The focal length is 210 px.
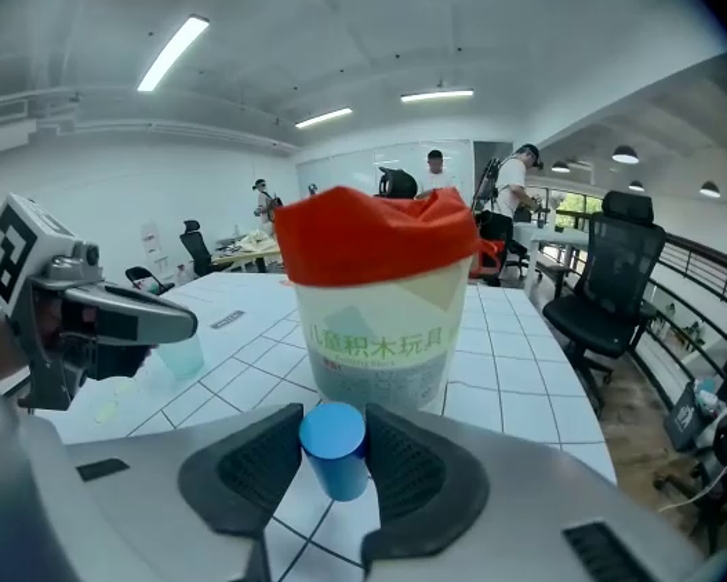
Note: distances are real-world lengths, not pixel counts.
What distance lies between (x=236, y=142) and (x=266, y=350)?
16.884ft

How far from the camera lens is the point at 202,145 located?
9.011 feet

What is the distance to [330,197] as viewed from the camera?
118 millimetres

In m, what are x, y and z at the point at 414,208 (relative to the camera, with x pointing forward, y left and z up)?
(0.245, -0.063, 0.099)

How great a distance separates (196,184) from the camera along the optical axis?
9.146ft

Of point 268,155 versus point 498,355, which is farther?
point 268,155

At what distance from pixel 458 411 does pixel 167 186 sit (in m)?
4.252

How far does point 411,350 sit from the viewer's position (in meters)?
0.159

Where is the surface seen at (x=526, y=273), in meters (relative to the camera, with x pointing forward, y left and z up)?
(2.764, -2.431, 0.276)

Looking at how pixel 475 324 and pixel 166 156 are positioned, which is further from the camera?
pixel 166 156

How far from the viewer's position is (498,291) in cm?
48.6

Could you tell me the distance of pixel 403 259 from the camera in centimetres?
12.7

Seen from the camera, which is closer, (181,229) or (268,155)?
(181,229)

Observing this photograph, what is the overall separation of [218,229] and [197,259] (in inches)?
40.62

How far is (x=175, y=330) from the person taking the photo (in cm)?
12.3

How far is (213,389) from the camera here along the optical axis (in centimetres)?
22.8

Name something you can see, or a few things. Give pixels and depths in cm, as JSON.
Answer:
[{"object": "container", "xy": [381, 345], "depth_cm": 15.4}, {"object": "blue cylinder block", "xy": [335, 451], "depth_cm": 8.6}]

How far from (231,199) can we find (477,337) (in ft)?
15.165
